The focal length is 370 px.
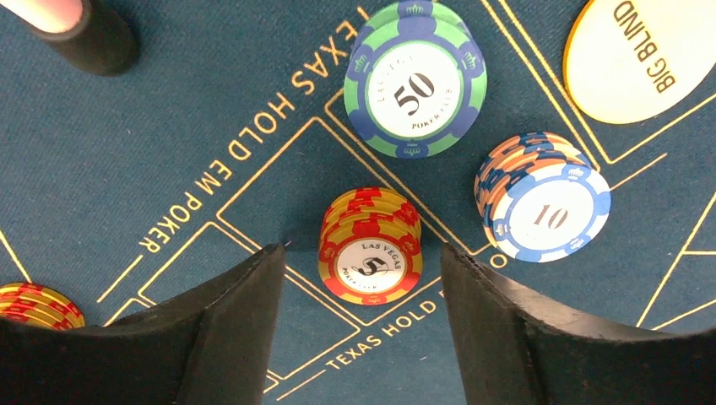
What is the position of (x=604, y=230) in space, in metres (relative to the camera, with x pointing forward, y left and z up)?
(0.152, -0.100, -0.010)

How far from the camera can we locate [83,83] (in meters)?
0.120

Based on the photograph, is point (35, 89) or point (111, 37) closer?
point (111, 37)

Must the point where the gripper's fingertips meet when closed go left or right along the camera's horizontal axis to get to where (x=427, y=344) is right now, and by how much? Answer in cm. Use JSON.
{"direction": "right", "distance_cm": 3.4}

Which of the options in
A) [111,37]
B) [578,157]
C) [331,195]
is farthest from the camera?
[331,195]

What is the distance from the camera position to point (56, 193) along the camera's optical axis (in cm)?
14.2

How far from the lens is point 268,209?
5.74 inches

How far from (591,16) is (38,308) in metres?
0.242

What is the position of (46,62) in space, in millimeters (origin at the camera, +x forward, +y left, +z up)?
(117, 103, 47)

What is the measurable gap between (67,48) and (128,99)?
0.099ft

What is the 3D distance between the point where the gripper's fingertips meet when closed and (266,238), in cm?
4.2

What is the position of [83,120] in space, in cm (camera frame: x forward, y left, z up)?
(12.7, 9.8, 3.1)

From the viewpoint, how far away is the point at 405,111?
10.4 cm

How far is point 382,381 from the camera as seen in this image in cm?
20.3

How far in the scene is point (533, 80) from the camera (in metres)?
0.121

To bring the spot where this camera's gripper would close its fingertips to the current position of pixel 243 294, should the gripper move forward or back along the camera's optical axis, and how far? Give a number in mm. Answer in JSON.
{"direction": "back", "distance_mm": 50}

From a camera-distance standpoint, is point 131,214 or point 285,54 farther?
point 131,214

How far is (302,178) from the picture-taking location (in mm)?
139

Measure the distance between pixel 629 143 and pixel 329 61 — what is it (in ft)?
0.365

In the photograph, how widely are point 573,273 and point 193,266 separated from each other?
0.169 metres

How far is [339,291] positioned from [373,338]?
0.055m

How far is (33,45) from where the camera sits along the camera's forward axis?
0.376ft

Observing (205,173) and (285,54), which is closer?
(285,54)

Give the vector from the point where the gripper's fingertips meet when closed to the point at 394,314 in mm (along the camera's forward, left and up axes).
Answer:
(28, -16, -25)

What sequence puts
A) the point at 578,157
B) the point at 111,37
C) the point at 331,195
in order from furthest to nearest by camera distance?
the point at 331,195
the point at 578,157
the point at 111,37

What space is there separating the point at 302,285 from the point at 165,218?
64 mm

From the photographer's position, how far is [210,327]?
0.077 m
